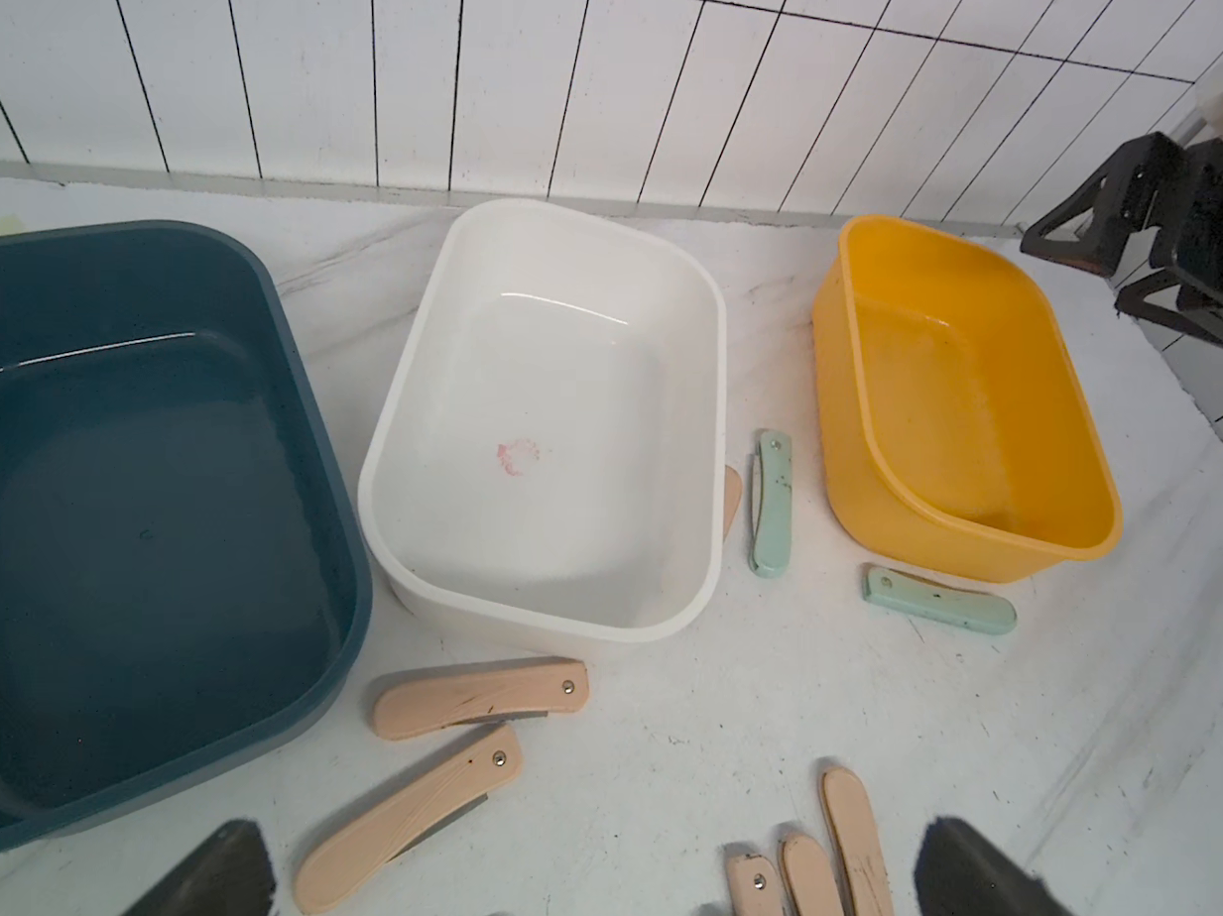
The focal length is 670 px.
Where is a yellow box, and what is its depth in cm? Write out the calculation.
Position in the image: (964, 461)
Endpoints: (897, 219), (996, 582)
Size in pixels = √((996 - 897)² + (582 - 219)²) = 376 px
Actual size ≈ 24.9 cm
Depth = focal length · actual size / size in pixels = 670 · 24.9 / 376 = 44.4 cm
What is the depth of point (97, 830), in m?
0.254
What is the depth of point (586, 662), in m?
0.329
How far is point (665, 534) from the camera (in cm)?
36.8
